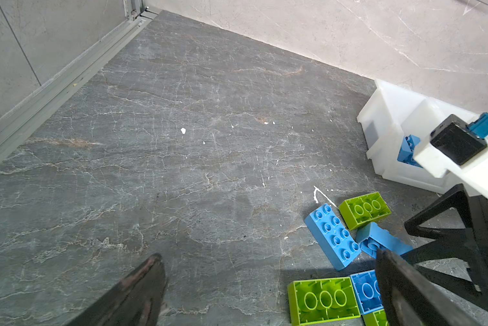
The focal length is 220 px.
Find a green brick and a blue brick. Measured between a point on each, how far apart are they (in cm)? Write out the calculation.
Green brick: at (322, 299), depth ~ 21.2 cm
Blue brick: at (341, 249), depth ~ 24.7 cm
Gap in the image plane ~ 4.3 cm
Depth gap = 24.7 - 21.2 = 3.5 cm
Total distance = sqrt(gap in the image plane**2 + depth gap**2) = sqrt(4.3**2 + 3.5**2) = 5.5 cm
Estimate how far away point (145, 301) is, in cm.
8.7
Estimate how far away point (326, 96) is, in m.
0.47
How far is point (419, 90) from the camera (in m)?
0.66
